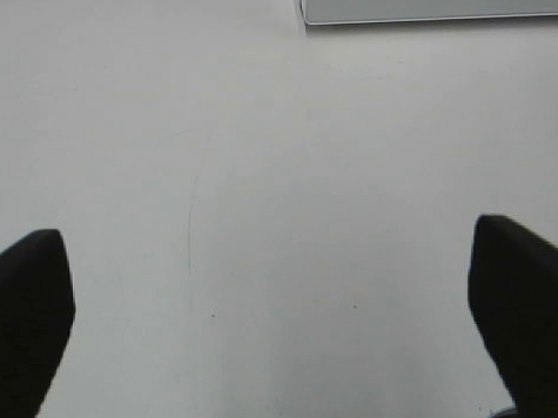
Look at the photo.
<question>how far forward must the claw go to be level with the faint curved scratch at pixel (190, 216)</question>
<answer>10 inches</answer>
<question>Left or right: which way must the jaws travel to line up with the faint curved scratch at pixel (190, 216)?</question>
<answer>Left</answer>
